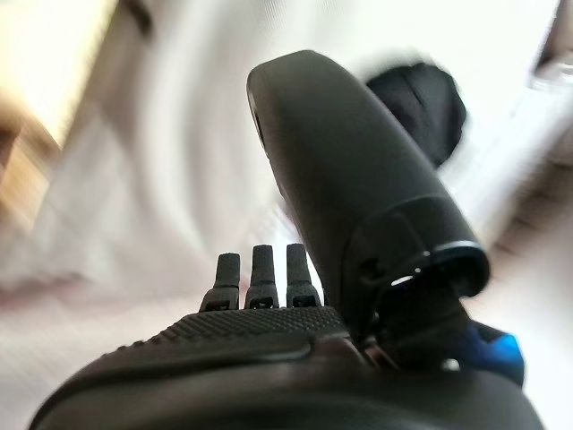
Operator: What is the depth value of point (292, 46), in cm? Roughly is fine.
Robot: 30
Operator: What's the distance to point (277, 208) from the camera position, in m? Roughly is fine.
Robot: 0.39
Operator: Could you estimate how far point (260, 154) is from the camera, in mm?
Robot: 340
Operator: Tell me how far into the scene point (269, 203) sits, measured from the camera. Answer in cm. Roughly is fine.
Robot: 38
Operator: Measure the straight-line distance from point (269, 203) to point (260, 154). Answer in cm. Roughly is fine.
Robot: 7
